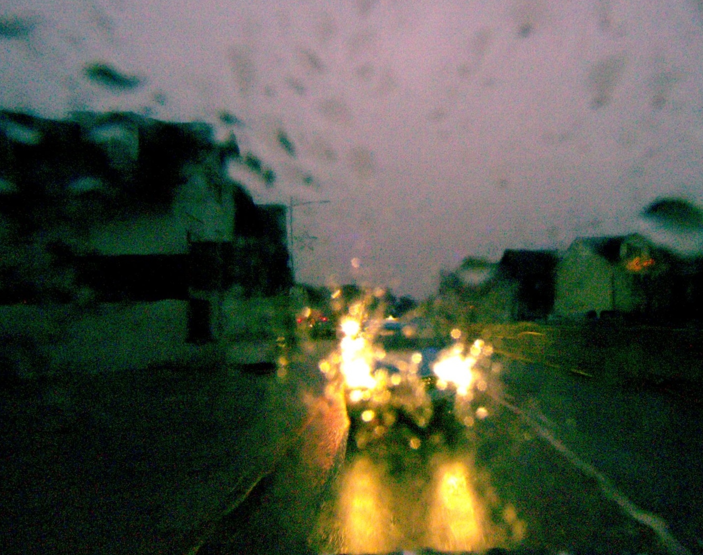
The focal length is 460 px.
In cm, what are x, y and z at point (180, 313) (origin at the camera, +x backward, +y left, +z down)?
(-1471, 508, 115)

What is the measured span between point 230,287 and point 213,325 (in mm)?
3784

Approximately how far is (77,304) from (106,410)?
7.02 metres

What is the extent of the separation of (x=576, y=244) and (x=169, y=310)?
143ft

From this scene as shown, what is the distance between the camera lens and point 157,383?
40.3ft

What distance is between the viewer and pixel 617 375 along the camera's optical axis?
10.1 meters

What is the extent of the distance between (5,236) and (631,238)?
45039 millimetres

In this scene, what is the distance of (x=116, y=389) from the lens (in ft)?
36.4

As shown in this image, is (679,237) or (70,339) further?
(679,237)

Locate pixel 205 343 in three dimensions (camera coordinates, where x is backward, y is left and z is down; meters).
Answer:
(-16.94, 5.04, 2.39)

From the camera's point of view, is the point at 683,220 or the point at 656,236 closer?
the point at 683,220

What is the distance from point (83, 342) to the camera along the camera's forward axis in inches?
576

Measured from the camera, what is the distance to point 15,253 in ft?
60.0

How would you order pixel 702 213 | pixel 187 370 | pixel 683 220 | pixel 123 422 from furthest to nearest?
pixel 683 220
pixel 702 213
pixel 187 370
pixel 123 422

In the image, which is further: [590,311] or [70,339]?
[590,311]

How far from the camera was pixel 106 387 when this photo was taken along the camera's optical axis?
1167 cm

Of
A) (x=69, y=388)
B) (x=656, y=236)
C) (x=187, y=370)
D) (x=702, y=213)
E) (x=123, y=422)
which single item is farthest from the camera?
(x=656, y=236)

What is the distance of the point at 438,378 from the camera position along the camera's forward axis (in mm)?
6340

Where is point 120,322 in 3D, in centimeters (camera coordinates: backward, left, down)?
(-1469, 681, 143)

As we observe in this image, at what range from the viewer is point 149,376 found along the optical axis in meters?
14.5

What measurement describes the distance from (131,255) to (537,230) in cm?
5788

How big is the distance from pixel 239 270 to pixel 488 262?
223 feet

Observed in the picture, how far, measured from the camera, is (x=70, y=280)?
15.8 metres
